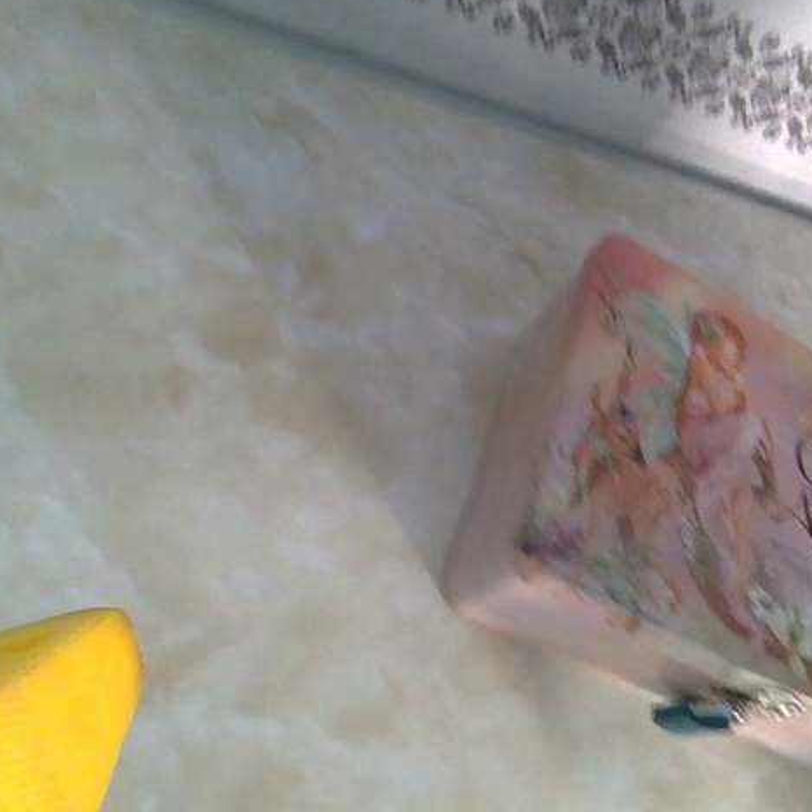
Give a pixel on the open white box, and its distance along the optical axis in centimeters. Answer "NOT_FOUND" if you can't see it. NOT_FOUND
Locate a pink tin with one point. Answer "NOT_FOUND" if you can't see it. x=713, y=481
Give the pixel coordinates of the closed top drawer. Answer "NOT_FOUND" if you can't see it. NOT_FOUND
